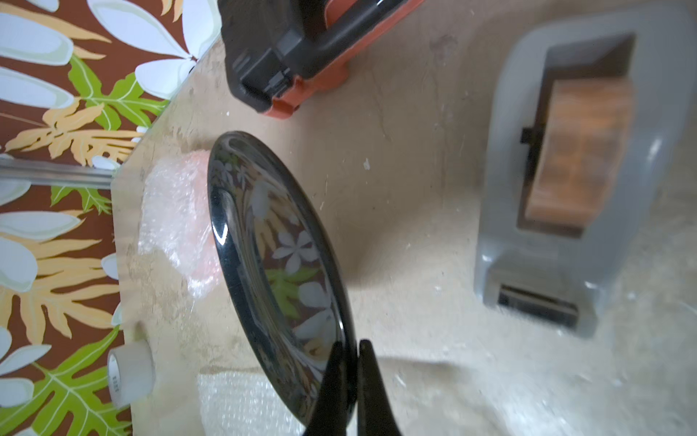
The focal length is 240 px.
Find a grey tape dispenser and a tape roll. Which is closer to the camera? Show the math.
Grey tape dispenser: at (566, 180), depth ≈ 8.2 cm
Tape roll: at (130, 372), depth ≈ 43.3 cm
Comparison: 8.2 < 43.3
Answer: grey tape dispenser
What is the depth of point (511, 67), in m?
0.095
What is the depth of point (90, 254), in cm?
58.8
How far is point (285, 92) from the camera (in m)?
0.195
